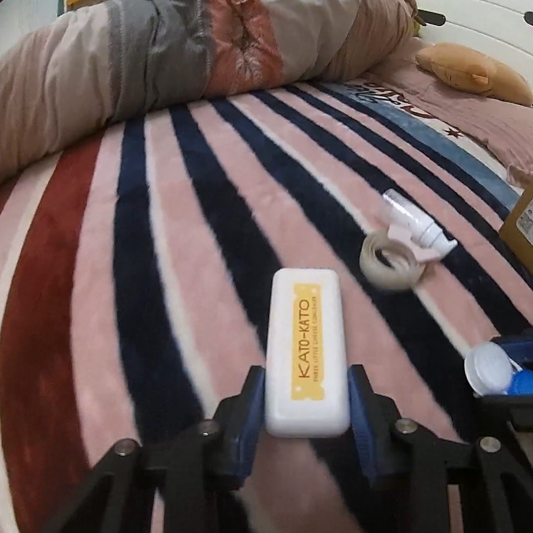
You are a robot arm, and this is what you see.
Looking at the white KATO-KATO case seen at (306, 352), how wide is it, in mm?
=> It's about 34mm across.
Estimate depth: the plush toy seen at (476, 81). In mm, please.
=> 312mm from the camera.
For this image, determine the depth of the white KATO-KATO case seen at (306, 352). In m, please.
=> About 0.119m.
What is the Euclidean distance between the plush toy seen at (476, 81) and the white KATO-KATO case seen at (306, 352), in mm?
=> About 524mm, straight-line.
